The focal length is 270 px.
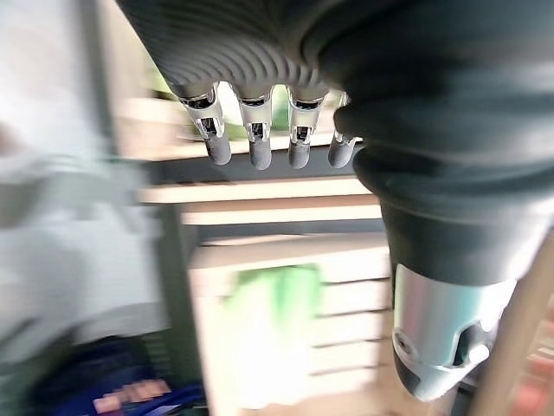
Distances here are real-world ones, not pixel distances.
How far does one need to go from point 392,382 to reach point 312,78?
0.65 metres

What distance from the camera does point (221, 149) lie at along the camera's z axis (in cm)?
15.1

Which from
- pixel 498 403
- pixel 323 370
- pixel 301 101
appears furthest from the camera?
pixel 323 370

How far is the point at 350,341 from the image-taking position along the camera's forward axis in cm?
56.2

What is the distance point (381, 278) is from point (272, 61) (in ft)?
1.64

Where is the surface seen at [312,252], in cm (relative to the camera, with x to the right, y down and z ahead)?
(3.6, 3.4, 32.6)

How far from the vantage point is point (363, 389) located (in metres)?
0.59

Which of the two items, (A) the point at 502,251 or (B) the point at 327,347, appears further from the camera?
(B) the point at 327,347

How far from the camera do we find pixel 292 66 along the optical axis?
0.247 feet

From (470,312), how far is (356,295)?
481 millimetres

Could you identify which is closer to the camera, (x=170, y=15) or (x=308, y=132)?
(x=170, y=15)

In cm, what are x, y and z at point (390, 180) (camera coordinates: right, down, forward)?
(2.3, -0.9, 5.8)

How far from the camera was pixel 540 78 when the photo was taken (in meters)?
0.04

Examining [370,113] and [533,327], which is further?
[533,327]

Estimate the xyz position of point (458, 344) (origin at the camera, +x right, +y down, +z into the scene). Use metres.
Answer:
(0.043, 0.029, 0.066)

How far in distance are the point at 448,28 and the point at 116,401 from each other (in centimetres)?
61.4

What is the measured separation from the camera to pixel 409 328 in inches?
2.86

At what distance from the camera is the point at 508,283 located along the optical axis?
6.1 cm

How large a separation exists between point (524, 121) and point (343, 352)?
23.86 inches

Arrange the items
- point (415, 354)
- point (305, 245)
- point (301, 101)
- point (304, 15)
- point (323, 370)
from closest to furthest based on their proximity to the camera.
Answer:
point (304, 15)
point (415, 354)
point (301, 101)
point (305, 245)
point (323, 370)

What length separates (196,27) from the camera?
0.06 m

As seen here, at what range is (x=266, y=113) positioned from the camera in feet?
0.44

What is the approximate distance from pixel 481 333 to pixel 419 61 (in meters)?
0.06
